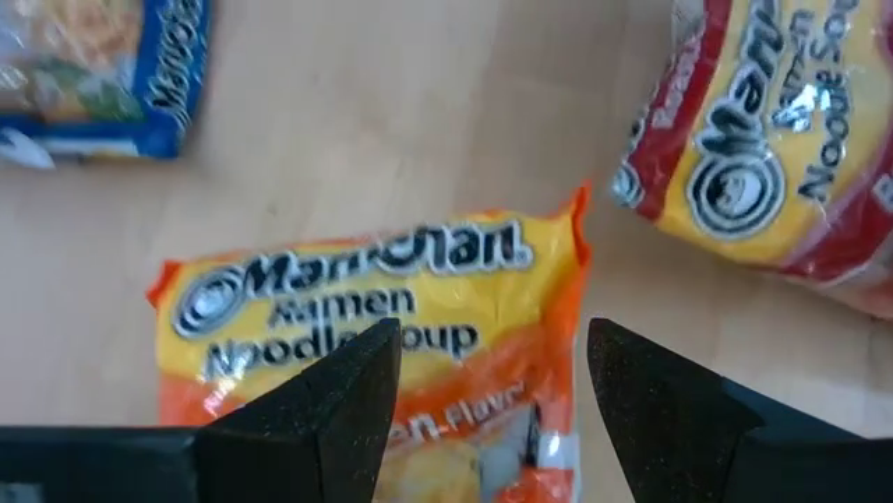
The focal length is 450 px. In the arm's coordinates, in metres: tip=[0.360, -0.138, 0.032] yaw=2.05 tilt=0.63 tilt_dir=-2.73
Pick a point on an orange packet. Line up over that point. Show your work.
Orange packet: pixel (468, 305)
Going straight down, the gripper lands at: (492, 335)
Gap right in the image ≈ -0.005 m
Gap up in the image ≈ 0.007 m
Image right, in the arm's axes = (cos(yaw), sin(yaw)) = (cos(2.05), sin(2.05)) = (-0.461, 0.887)
Image up, in the arm's axes = (-sin(yaw), cos(yaw)) = (-0.887, -0.461)
Move = gap right × image right + gap up × image up = -0.005 × (-0.461, 0.887) + 0.007 × (-0.887, -0.461) = (-0.004, -0.008) m
Goal = tip + move = (0.360, -0.138) + (-0.004, -0.008) = (0.356, -0.146) m
Length of the move = √((-0.004)² + (-0.008)²) = 0.009 m
Lined up before the move (within 0.02 m)? 0.009 < 0.02, so yes
